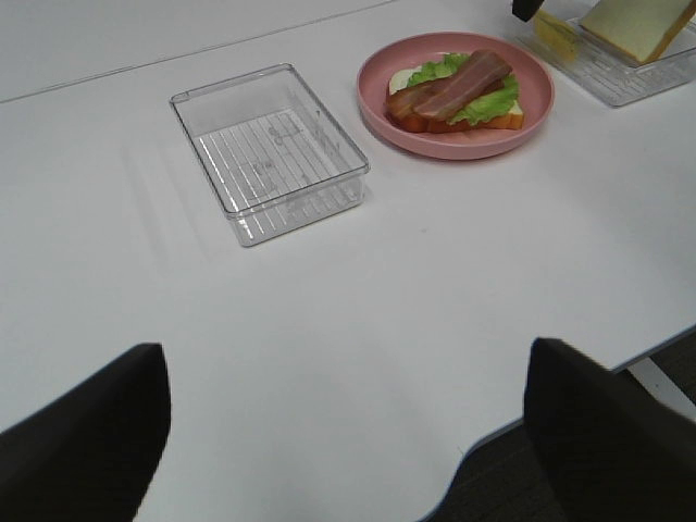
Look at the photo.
1. Looking at the picture, what's the actual width of the sandwich at [458, 92] (inches)? Reply in plain English.
Somewhere near 5.3 in.
2. Which is closer: the plate, the sandwich at [458, 92]? Reply in plain English.
It's the sandwich.
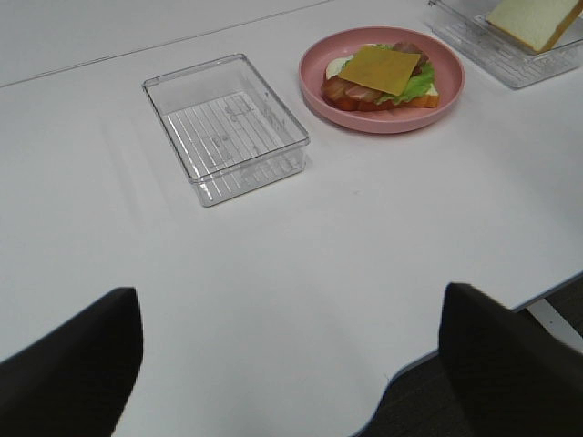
3. Which is closer: the sandwich at [381, 77], the plate? Reply in plain English.
It's the sandwich.
